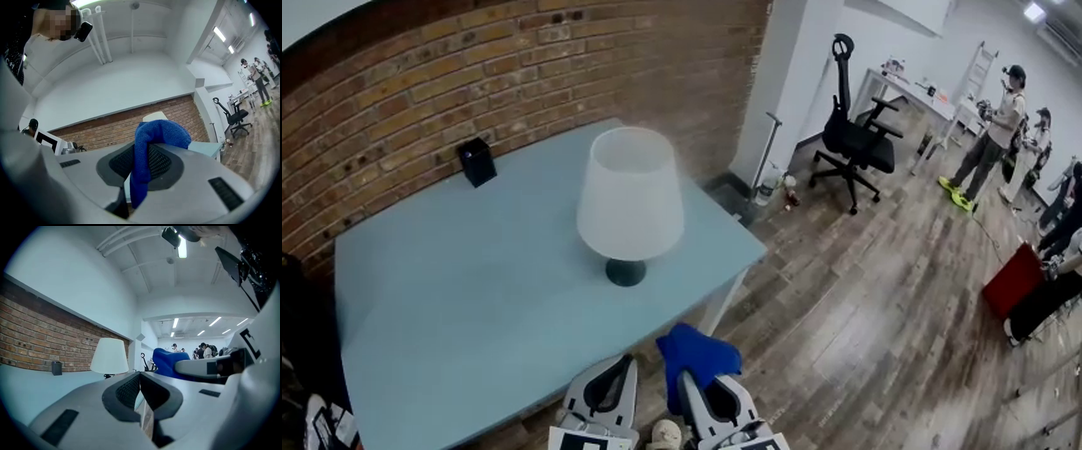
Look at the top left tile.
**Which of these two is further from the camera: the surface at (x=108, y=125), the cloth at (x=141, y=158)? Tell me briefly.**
The surface at (x=108, y=125), I'd say.

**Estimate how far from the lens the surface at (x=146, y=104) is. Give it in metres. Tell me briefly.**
I'd say 1.116 m.

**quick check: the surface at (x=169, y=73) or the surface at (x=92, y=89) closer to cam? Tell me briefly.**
the surface at (x=92, y=89)

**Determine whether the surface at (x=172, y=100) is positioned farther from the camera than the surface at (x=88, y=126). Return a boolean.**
True

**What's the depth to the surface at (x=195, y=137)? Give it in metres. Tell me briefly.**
Depth: 1.036 m.

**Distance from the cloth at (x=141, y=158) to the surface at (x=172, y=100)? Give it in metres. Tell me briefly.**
roughly 1.373 m

